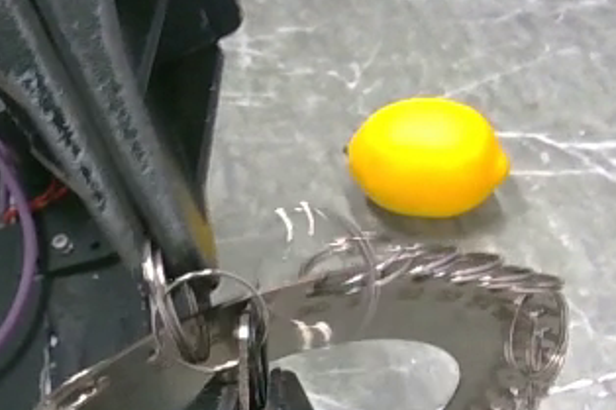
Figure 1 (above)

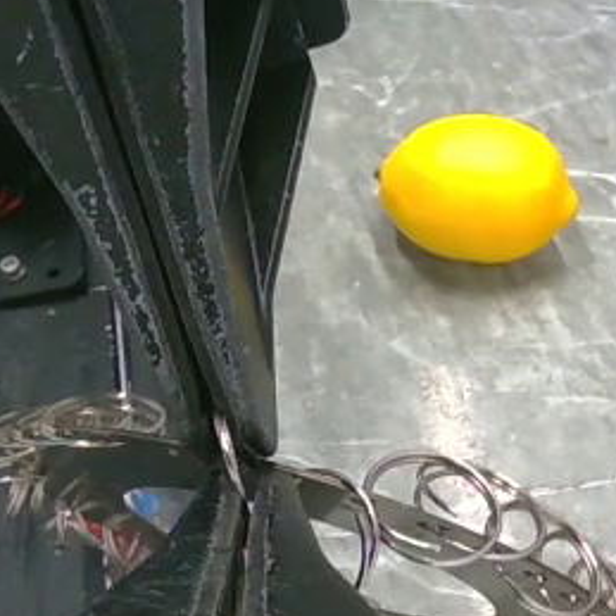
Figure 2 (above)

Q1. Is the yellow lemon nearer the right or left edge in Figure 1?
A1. right

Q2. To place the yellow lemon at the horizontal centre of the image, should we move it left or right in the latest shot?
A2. left

